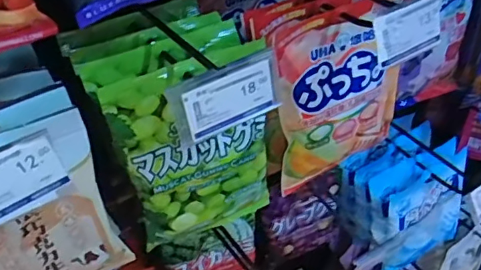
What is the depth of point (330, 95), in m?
0.51
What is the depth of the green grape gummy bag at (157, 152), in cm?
45.8
